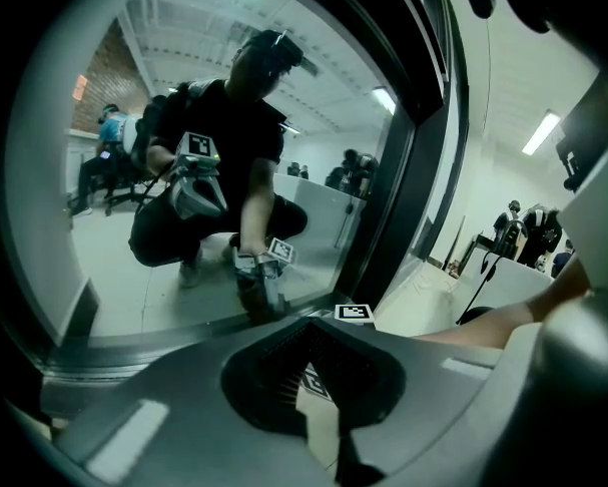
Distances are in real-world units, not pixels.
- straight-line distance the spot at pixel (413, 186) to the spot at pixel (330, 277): 77.0 cm
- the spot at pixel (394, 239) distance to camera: 43.2 cm
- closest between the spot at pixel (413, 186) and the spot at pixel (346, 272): The spot at pixel (413, 186)
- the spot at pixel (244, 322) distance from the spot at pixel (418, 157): 67.0 cm
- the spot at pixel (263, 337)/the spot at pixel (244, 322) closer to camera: The spot at pixel (263, 337)
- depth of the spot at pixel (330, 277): 101.4 cm
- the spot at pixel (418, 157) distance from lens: 34.6 cm
